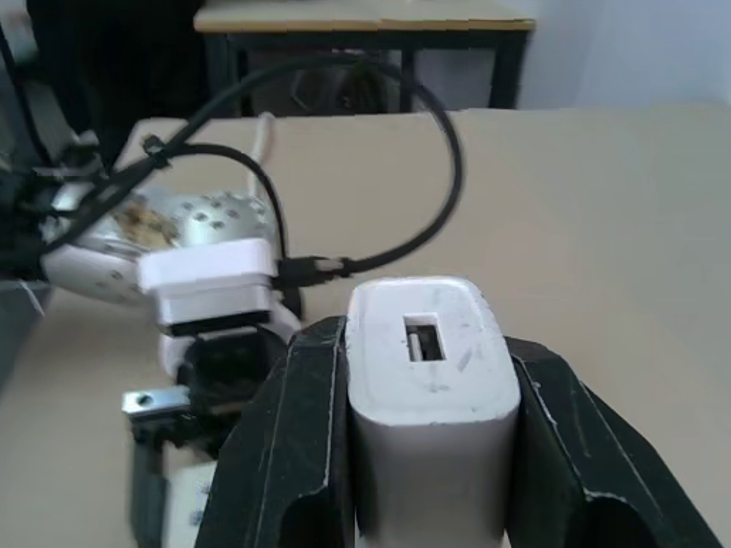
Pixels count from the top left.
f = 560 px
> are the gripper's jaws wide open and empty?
no
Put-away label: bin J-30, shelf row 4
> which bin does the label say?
The label says bin J-30.
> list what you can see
black gripper jaws, white slotted block, black cable, white and black robot parts, tabletops
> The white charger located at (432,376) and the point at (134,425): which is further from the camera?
The point at (134,425)
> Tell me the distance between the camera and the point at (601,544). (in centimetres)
About 6.0cm
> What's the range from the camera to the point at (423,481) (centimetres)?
About 7.2cm
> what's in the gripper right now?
white block with a rectangular slot
